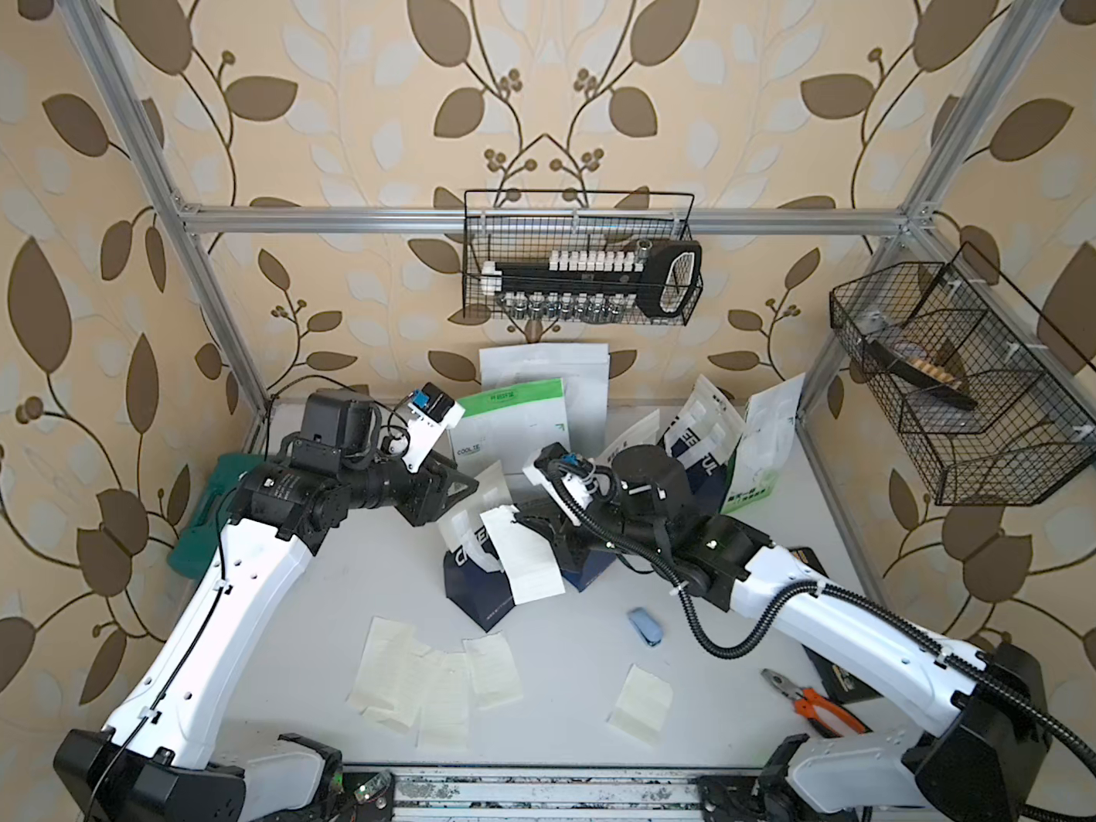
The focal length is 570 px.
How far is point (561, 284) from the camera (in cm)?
86.7
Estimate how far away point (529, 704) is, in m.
0.84
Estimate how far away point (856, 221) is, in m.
0.92
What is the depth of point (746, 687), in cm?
85.0
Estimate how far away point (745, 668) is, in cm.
86.5
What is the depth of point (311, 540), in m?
0.50
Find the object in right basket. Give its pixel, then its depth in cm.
(913, 363), 76.0 cm
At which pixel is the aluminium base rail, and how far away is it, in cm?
(497, 802), 76.5 cm
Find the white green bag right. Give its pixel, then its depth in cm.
(764, 447), 93.5 cm
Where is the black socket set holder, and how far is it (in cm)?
(659, 278), 85.0 cm
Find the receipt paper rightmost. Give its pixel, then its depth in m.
(641, 710), 0.842 m
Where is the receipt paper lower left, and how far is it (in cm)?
(444, 719), 82.9 cm
